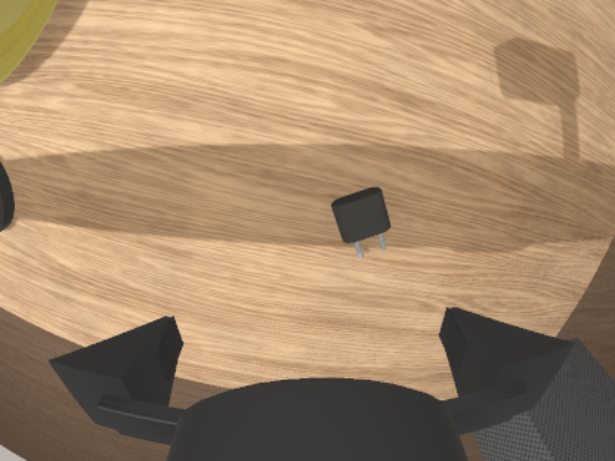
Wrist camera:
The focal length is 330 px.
Between the plug at x=361, y=217 and the point at x=278, y=296, the lens is nearest to the plug at x=361, y=217.
The point at x=55, y=424 lies at roughly 1592 mm from the camera.
In camera coordinates, the point at x=438, y=170 has a depth of 234 mm.
The segment joining the plug at x=361, y=217 and the point at x=278, y=296 has a length of 104 mm.
The point at x=586, y=393 sits 959 mm from the camera.
Comparing the point at x=123, y=195 with the point at x=155, y=80, the nearer to the camera is the point at x=155, y=80.
Relative to the camera, the point at x=518, y=172 sits at a depth of 238 mm.
